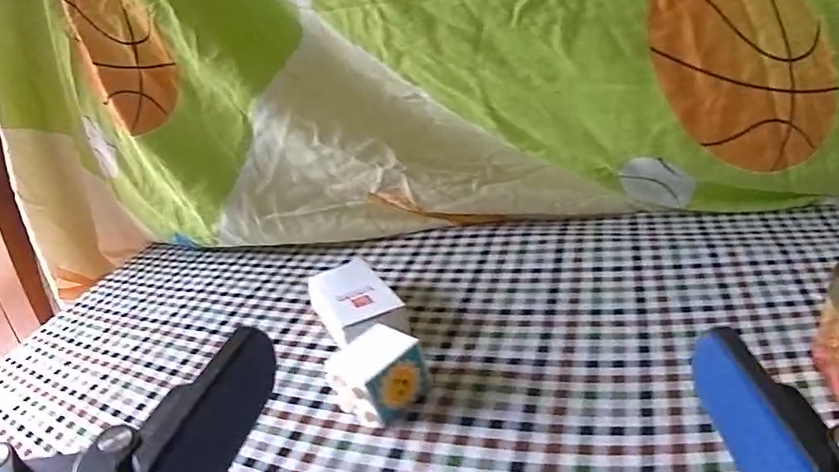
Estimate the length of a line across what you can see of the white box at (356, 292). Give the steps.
Real size: about 4.5 cm
Edge pixels: (318, 315), (381, 279)
Apparent size = sqrt((381 - 318)^2 + (315 - 279)^2) = 73 px
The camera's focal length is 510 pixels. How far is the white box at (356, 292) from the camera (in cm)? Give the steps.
Depth = focal length * real size / apparent size = 510 * 4.5 / 73 = 31.4 cm
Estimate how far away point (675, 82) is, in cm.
32.1
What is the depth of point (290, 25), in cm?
35.8
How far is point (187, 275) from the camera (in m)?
0.39
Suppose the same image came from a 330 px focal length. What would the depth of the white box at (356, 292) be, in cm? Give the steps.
Depth = focal length * real size / apparent size = 330 * 4.5 / 73 = 20.3 cm
